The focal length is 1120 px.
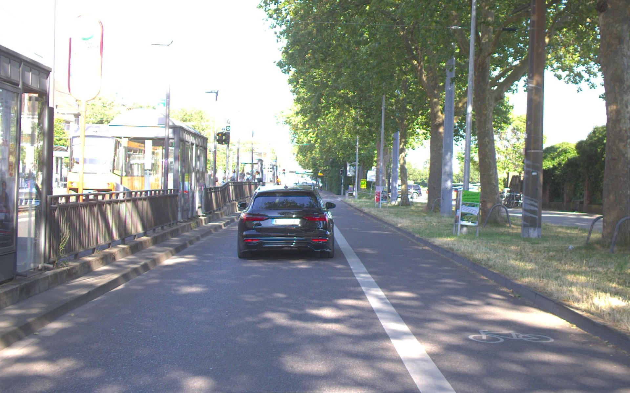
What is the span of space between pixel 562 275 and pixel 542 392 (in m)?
8.45

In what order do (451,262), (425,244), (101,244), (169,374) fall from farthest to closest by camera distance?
1. (425,244)
2. (451,262)
3. (101,244)
4. (169,374)

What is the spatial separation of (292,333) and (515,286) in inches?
220

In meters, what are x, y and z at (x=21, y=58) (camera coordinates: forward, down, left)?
(12.42, -1.47, 3.22)

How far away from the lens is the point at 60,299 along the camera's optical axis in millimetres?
12961

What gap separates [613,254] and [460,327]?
10.2 m

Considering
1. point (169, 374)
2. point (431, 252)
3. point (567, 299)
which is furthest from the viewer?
point (431, 252)

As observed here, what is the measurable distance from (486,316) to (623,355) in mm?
2789

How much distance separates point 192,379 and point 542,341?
12.2 feet

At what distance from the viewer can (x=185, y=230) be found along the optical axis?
27.6 meters

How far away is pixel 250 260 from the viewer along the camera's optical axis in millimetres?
21331

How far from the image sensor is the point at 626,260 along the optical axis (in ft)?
64.9

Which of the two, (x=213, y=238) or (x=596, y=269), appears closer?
(x=596, y=269)

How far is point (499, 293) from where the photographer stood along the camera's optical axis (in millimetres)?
15065

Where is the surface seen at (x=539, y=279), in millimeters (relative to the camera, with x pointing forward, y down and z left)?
(15517, 1192, -3129)

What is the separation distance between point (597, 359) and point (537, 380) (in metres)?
1.25

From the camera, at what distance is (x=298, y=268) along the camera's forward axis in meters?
19.5

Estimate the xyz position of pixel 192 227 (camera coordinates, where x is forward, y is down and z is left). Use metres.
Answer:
(29.34, 0.91, 3.13)

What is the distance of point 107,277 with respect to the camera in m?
15.8

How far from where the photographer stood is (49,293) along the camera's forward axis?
13.5m

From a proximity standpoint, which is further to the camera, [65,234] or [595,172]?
[595,172]

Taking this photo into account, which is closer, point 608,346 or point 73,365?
point 73,365

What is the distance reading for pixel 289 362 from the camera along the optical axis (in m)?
9.38
